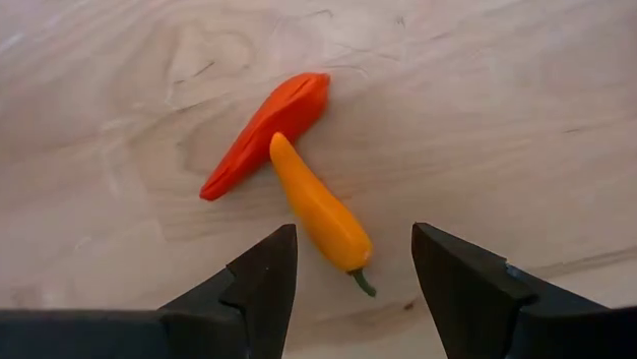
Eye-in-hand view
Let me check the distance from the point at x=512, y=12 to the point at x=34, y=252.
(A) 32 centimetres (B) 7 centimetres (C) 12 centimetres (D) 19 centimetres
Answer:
D
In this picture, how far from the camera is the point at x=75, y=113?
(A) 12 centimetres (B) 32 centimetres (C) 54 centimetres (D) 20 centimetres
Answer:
A
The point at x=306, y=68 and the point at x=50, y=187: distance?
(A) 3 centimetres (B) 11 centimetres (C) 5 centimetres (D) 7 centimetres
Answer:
B
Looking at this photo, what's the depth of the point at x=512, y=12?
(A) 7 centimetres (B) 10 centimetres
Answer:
B
